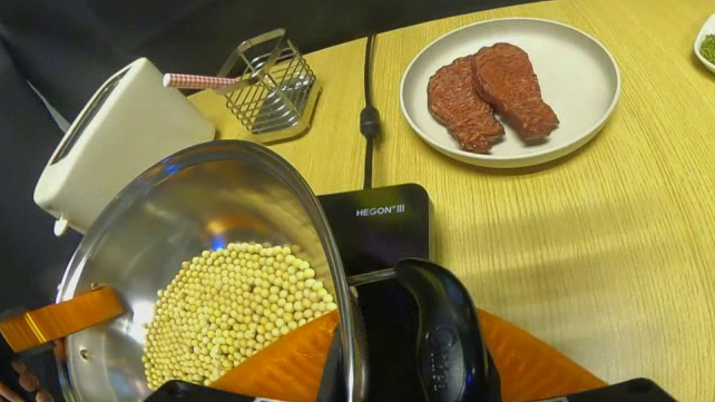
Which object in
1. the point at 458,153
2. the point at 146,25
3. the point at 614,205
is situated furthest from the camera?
the point at 146,25

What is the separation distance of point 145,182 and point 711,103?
478mm

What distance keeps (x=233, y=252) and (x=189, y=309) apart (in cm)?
6.1

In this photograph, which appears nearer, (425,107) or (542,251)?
(542,251)

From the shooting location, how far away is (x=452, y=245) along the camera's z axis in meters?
0.251

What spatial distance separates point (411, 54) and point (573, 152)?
0.824ft

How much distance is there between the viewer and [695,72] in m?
0.208

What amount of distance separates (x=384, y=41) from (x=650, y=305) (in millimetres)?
461

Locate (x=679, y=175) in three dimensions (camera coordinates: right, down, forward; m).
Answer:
(0.237, -0.013, 0.185)

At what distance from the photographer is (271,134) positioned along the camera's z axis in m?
0.387

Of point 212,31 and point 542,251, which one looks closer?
point 542,251

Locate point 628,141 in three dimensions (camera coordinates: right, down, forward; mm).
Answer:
(215, -48, 221)

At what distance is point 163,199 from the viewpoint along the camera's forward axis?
9.34 inches

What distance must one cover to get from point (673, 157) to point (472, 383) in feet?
0.833

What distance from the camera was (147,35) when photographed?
19.19 inches

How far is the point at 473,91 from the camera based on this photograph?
295 millimetres

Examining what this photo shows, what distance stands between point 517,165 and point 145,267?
0.307 meters

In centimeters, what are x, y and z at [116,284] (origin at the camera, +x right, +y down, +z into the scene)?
(-20.4, 8.5, 24.3)

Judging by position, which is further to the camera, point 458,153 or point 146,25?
point 146,25

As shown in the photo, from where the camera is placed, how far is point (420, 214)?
0.673 feet

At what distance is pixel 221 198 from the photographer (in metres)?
0.229

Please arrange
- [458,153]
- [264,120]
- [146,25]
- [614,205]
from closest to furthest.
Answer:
[614,205] → [458,153] → [264,120] → [146,25]

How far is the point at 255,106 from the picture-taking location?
1.285 feet
